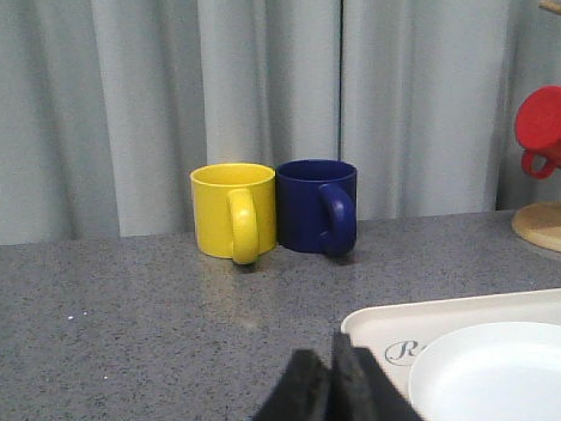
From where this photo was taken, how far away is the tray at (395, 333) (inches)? 18.7 in
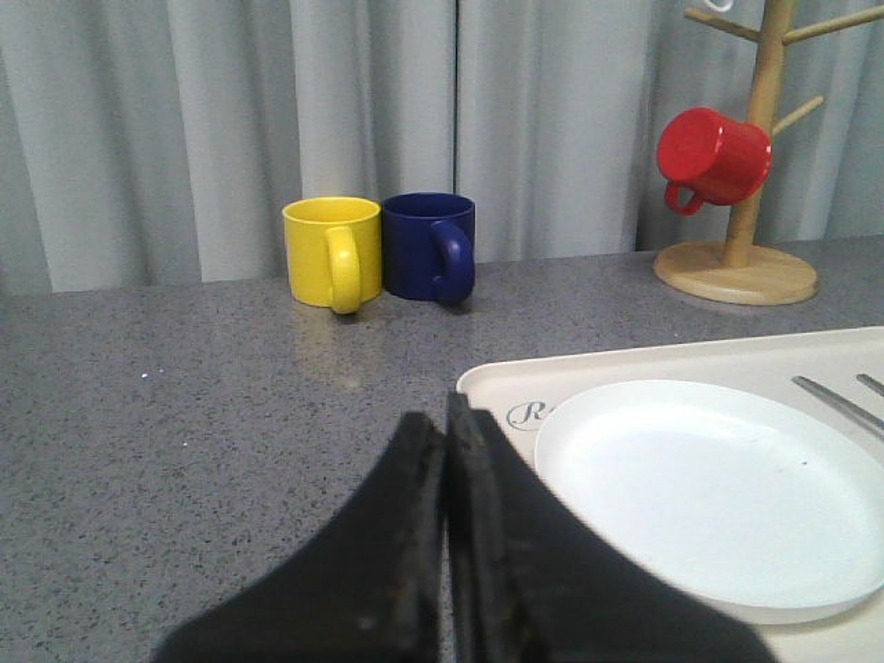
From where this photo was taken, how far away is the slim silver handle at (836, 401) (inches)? 18.1 in
